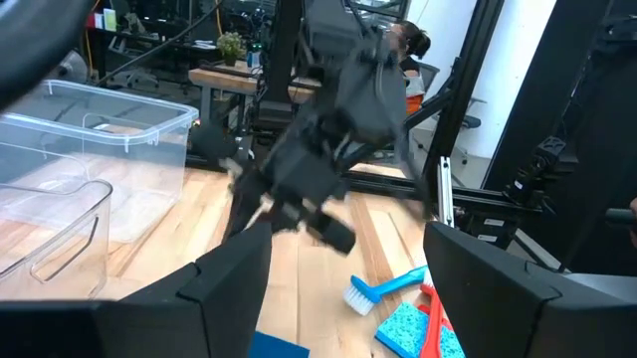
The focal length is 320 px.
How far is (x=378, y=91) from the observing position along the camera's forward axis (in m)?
0.263

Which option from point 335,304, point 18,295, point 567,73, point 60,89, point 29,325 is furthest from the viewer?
point 567,73

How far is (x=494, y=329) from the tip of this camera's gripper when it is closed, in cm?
5.0

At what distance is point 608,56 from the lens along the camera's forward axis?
181.5cm

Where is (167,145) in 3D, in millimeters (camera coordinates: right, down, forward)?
(-202, -48, 423)

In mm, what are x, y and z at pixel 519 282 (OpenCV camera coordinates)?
(40, 20, 64)

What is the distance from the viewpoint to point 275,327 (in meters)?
0.329

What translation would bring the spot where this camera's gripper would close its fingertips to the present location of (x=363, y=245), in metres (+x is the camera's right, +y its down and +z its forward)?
(0.057, 0.078, 0.390)

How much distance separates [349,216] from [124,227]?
1.134 feet

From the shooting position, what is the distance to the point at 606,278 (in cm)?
62.7

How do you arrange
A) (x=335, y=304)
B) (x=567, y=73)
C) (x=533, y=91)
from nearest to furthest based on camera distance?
(x=335, y=304) → (x=567, y=73) → (x=533, y=91)

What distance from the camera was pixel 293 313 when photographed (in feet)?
1.147

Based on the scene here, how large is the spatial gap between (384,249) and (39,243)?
0.451 meters

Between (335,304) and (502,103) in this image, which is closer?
(335,304)

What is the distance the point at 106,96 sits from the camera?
1.601ft

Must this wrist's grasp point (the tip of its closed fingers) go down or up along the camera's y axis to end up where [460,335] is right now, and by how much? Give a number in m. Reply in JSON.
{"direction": "down", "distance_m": 0.022}

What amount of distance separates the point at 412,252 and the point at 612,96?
6.707ft

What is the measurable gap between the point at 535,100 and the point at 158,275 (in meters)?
2.647

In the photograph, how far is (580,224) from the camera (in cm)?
194.9

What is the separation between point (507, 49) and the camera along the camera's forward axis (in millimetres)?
3342

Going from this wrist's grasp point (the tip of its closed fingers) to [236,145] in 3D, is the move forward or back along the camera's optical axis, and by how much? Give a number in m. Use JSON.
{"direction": "forward", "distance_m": 0.191}

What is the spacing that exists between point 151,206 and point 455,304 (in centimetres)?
43.7

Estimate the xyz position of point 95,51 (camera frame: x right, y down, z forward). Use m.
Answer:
(-2.592, -1.507, 3.662)

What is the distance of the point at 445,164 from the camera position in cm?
65.0

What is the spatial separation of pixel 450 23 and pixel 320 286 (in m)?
3.812

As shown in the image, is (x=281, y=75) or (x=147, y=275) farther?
(x=281, y=75)

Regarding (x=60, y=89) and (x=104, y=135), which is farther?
(x=60, y=89)
